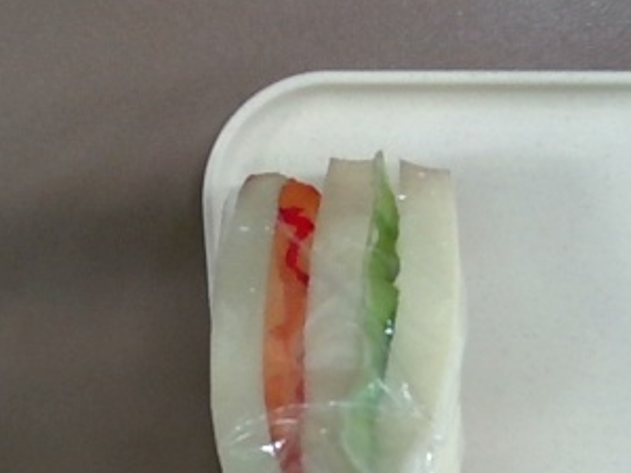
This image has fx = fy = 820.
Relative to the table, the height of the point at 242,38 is 0 millimeters.
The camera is 232 millimeters above the table.
